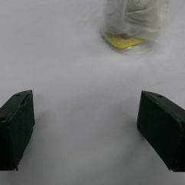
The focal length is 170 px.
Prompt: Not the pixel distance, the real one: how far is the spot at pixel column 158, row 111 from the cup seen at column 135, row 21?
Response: about 8.3 centimeters

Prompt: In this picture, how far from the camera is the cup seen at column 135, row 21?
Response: about 13.3 centimeters

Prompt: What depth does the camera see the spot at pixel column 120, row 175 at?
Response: about 9.6 centimeters

